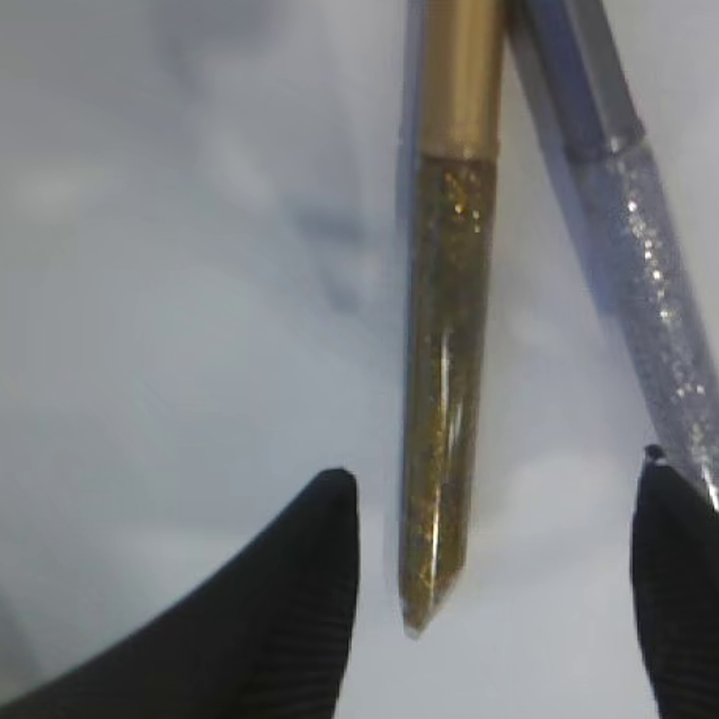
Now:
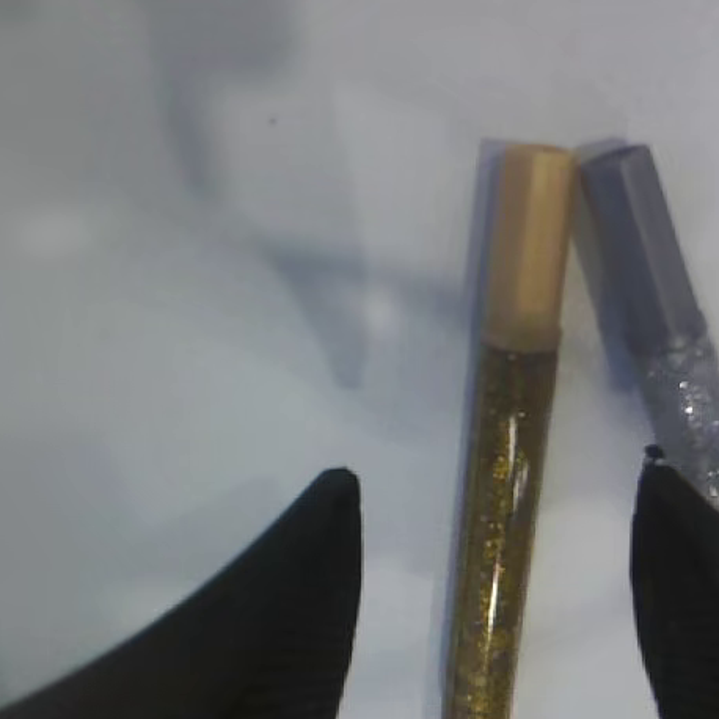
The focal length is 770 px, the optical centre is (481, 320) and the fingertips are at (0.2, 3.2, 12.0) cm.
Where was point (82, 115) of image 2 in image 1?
out of view
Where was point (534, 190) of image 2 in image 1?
out of view
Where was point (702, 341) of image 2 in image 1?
[640, 146]
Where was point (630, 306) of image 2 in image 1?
[566, 111]
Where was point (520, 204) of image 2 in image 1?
[450, 0]
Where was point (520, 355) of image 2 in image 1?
[456, 164]
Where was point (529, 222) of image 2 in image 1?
[460, 19]
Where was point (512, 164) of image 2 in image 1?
out of view
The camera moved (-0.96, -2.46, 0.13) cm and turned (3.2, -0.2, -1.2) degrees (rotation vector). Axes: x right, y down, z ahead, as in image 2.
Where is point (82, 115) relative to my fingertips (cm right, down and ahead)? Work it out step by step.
Match in image 1: out of view, so can't triangulate
Depth by eye ~ 12.7 cm
Right of the camera = (x - centre x) * depth / focal length = (82 - 481) * 12.7 / 770 = -6.6 cm
Down from the camera = (y - centre y) * depth / focal length = (115 - 320) * 12.7 / 770 = -3.4 cm
From the fingertips = (right, down, depth) - fingertips = (-6.6, -3.4, 12.7) - (0.2, 3.2, 12.0) = (-6.8, -6.6, 0.7) cm
Between the fingers? no
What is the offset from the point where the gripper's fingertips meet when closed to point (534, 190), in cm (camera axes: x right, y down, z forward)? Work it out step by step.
Match in image 1: out of view, so can't triangulate
Depth by eye ~ 11.9 cm
Right of the camera = (x - centre x) * depth / focal length = (534 - 481) * 11.9 / 770 = 0.8 cm
Down from the camera = (y - centre y) * depth / focal length = (190 - 320) * 11.9 / 770 = -2.0 cm
From the fingertips = (right, down, depth) - fingertips = (0.8, -2.0, 11.9) - (0.2, 3.2, 12.0) = (0.6, -5.2, -0.1) cm
Between the fingers? no
